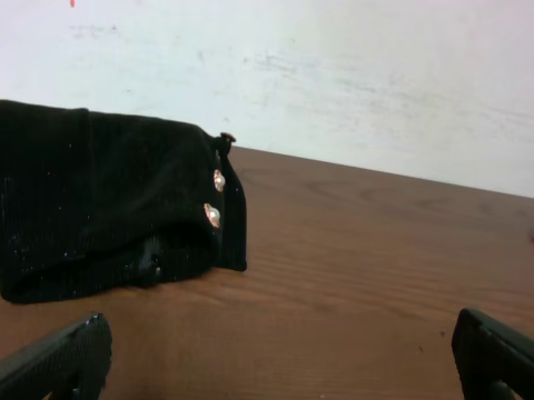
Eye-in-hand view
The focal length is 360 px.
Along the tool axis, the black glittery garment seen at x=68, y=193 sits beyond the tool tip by 21.1 cm.
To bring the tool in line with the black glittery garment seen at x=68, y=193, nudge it left.
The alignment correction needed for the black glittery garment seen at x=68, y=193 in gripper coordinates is 17.9 cm left and 6.0 cm down.
